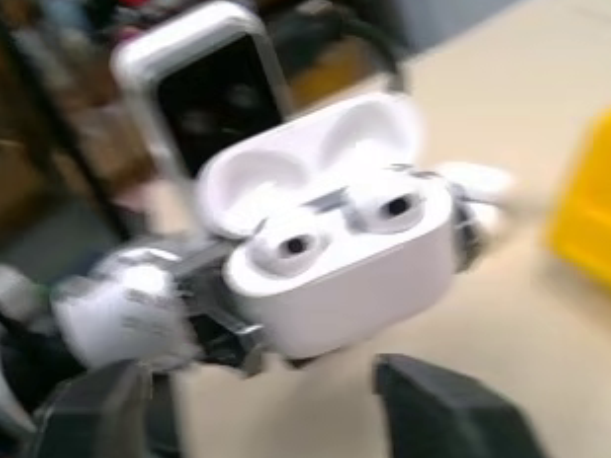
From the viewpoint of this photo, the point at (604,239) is 374 millimetres away.
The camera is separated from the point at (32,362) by 347 millimetres.
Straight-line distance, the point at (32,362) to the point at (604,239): 268 millimetres.
